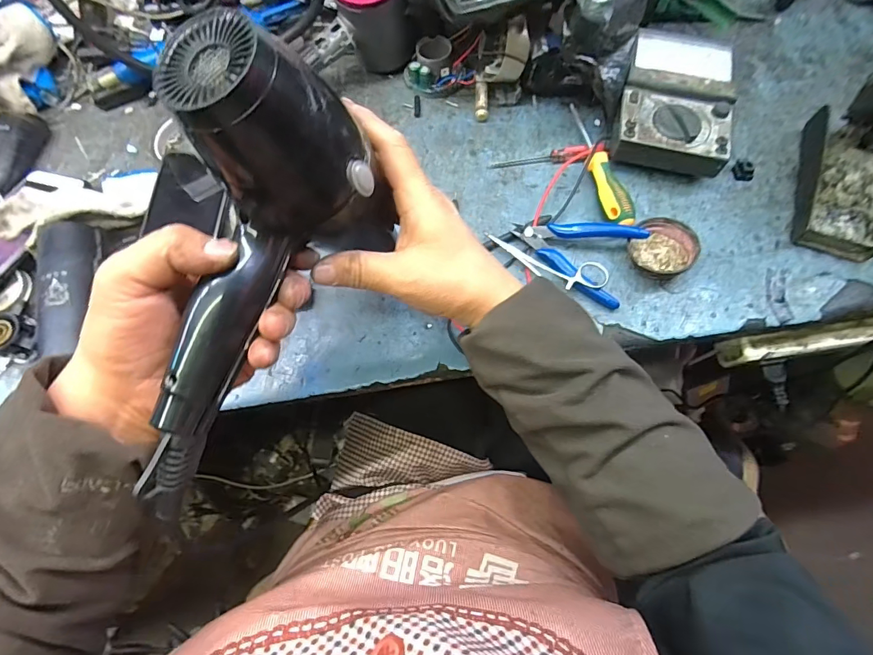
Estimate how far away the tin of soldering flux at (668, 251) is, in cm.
42.0
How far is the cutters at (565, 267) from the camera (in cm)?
42.0
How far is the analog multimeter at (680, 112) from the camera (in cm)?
46.8
